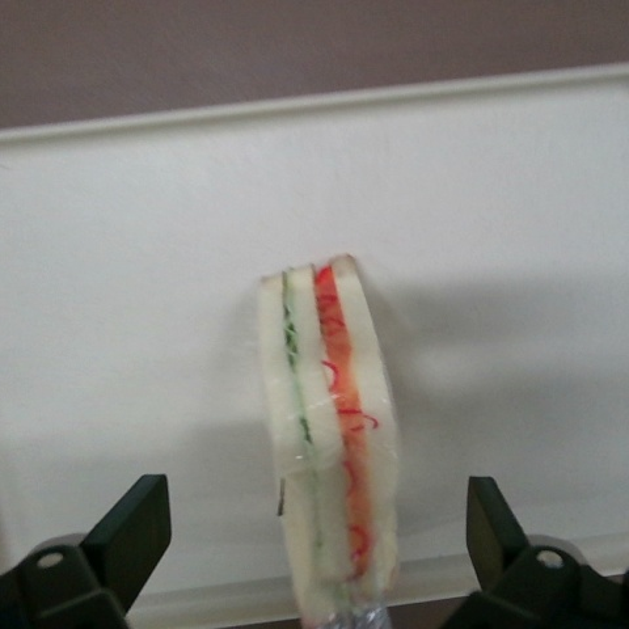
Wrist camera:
can see the sandwich: Yes
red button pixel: Can't see any red button
